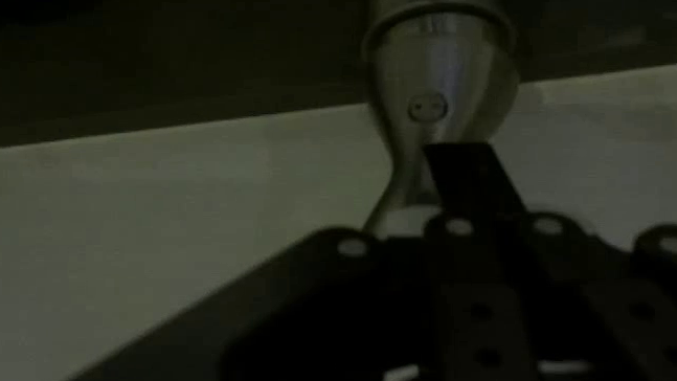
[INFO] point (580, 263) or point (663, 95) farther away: point (663, 95)
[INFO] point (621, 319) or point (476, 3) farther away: point (476, 3)
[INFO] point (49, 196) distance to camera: 0.39 m
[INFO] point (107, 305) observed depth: 0.36 m
